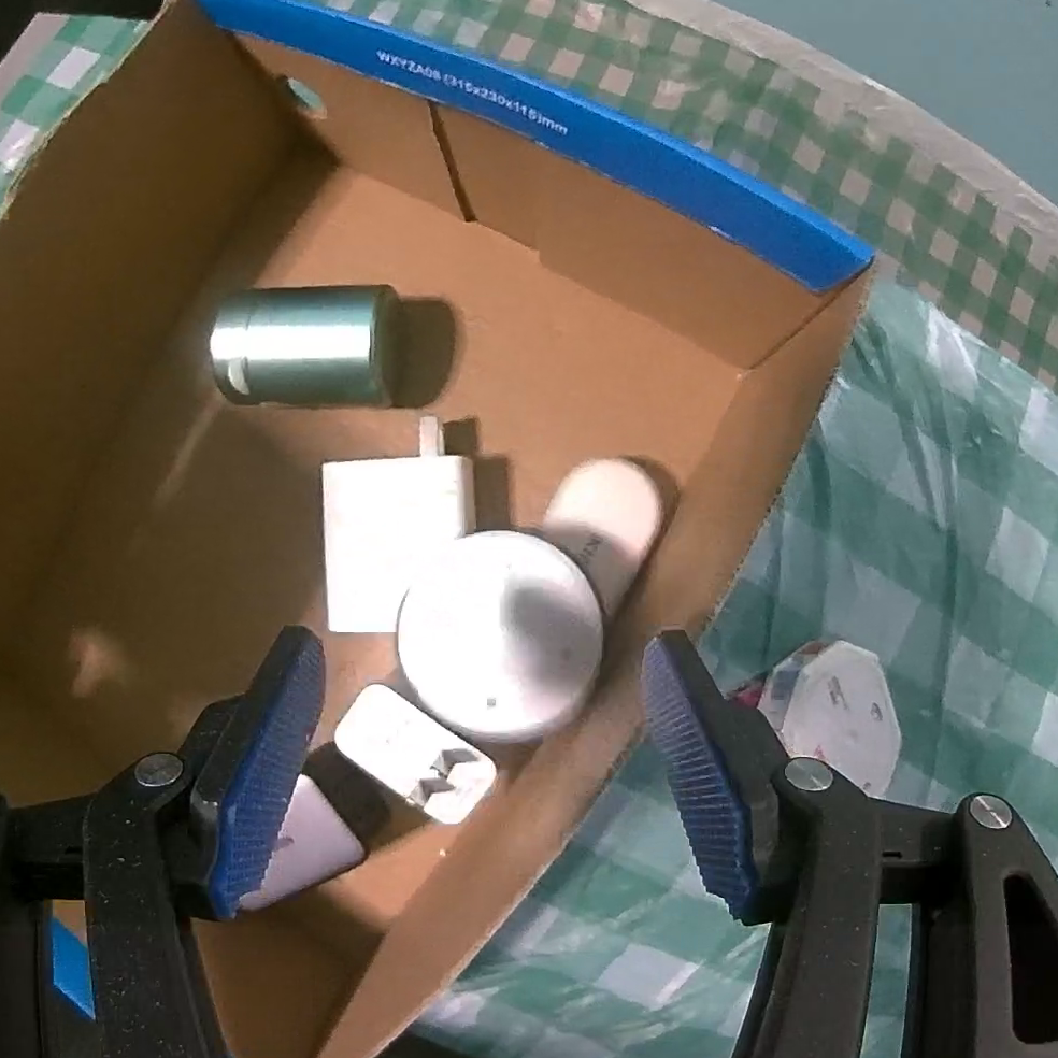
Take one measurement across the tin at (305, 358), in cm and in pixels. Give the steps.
Real span ~ 4.0 cm
Opposite edges: (305, 287), (305, 405)
Apparent span = 405 - 287 = 118 px
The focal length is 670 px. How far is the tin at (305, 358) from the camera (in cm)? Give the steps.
Distance from the camera = focal length * real span / apparent span = 670 * 4.0 / 118 = 22.7 cm
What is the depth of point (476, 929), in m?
0.13
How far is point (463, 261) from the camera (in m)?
0.25
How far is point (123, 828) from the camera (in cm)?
6.2
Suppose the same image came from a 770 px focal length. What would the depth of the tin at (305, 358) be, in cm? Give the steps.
Distance from the camera = focal length * real span / apparent span = 770 * 4.0 / 118 = 26.1 cm
